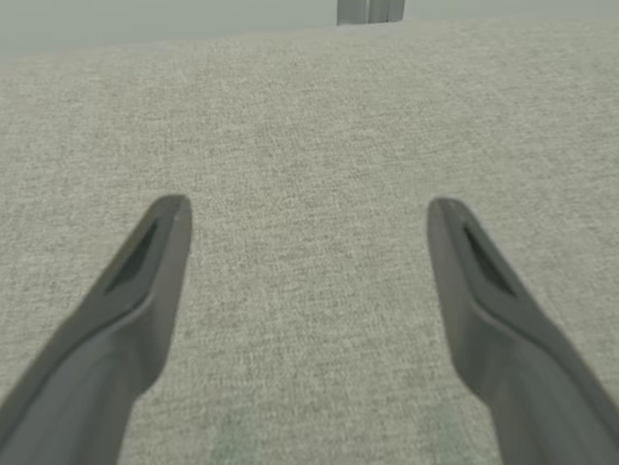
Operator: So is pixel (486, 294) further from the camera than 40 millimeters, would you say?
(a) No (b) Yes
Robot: (b)
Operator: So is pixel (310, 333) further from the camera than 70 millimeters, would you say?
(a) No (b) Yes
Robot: (b)
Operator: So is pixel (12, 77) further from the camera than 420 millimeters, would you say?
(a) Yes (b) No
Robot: (b)
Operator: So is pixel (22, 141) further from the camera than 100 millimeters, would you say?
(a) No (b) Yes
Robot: (b)
